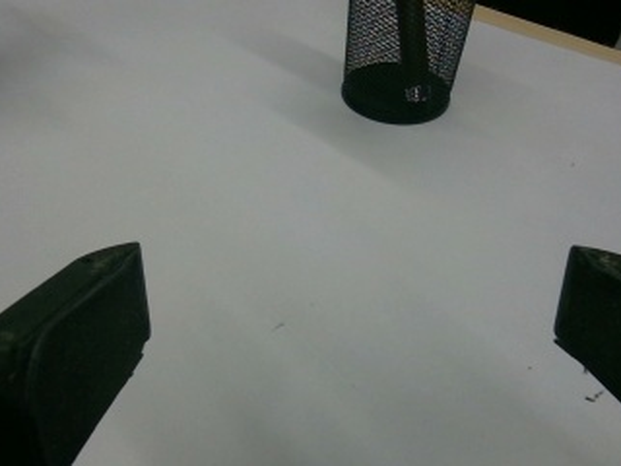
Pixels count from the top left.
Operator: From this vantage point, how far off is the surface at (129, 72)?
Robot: The depth is 34.9 centimetres.
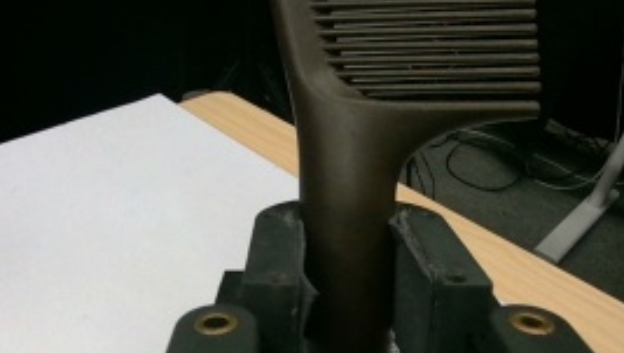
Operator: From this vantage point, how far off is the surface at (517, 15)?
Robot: The depth is 9.2 centimetres.
